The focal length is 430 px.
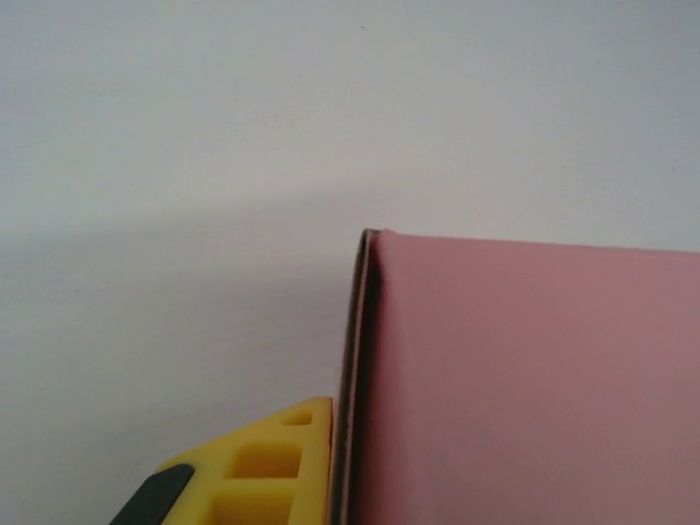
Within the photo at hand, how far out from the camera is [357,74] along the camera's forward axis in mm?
241

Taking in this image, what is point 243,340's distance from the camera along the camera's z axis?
145mm

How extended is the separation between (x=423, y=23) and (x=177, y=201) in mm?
212

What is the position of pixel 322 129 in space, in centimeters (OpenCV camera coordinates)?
(-1.2, -6.5, 21.1)

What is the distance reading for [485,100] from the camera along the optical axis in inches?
9.63

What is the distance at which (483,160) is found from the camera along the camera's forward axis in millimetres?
214

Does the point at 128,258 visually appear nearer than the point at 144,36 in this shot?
Yes

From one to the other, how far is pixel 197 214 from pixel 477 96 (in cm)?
17.1

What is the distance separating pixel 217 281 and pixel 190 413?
0.155ft

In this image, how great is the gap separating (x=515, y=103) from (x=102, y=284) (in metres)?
0.23

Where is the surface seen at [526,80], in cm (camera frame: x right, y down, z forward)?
(11.1, -11.2, 26.2)

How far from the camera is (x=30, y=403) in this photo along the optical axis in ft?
0.41

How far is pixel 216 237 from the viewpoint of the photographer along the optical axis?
167 mm

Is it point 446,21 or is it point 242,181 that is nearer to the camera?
point 242,181

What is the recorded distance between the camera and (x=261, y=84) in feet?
0.74

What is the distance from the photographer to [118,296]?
0.15 meters

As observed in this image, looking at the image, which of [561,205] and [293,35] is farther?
[293,35]
